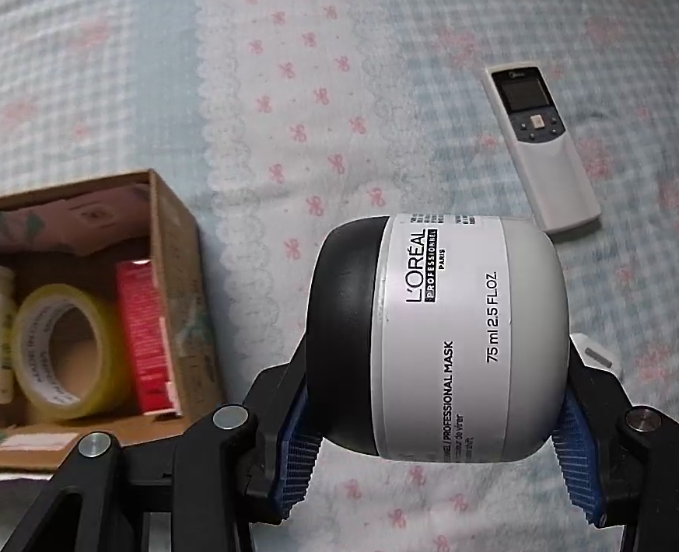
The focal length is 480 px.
closer one (the surface at column 582, row 179, the surface at column 254, row 498): The surface at column 254, row 498
front-most of the surface at column 668, row 412, the surface at column 47, row 32: The surface at column 668, row 412
the surface at column 422, row 144 distance from lens: 0.366m
the surface at column 240, row 183 depth estimate: 0.364m
